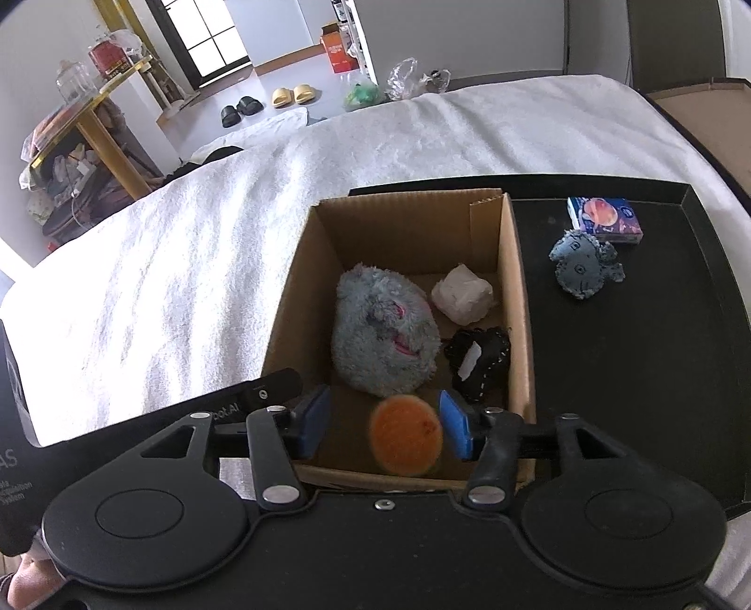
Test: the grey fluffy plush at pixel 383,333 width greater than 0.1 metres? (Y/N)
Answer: N
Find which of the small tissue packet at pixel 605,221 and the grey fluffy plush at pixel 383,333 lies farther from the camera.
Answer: small tissue packet
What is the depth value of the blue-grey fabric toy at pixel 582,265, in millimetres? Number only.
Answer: 263
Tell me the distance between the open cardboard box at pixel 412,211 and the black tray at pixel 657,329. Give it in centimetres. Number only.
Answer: 23.3
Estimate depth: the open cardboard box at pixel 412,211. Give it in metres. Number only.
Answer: 0.252
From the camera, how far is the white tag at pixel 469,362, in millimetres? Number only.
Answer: 229
